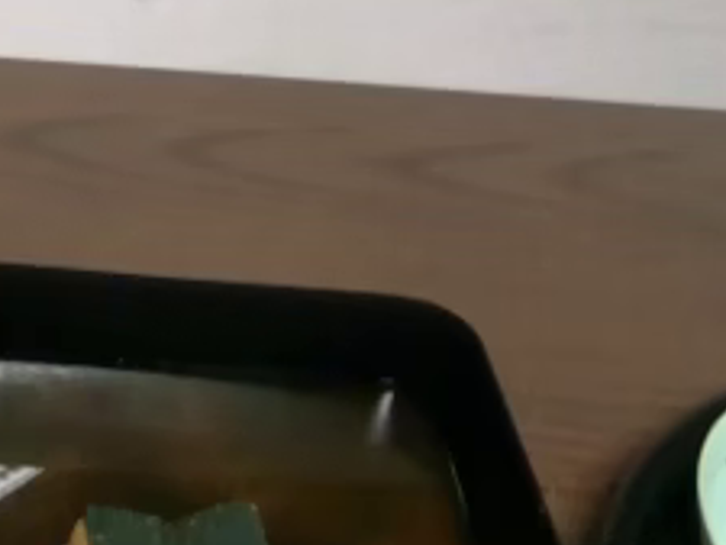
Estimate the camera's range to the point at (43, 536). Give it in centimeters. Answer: About 30.0 centimeters from the camera.
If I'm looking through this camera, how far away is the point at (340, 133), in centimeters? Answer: It's roughly 57.4 centimeters from the lens.
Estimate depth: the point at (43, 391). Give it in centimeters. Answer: I'd say 35.0 centimeters.
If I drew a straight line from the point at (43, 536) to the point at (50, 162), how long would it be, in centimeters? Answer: The distance is about 23.7 centimeters.
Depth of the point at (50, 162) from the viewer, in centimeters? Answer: 48.9 centimeters or so.
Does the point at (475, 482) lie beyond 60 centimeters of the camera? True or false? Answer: false
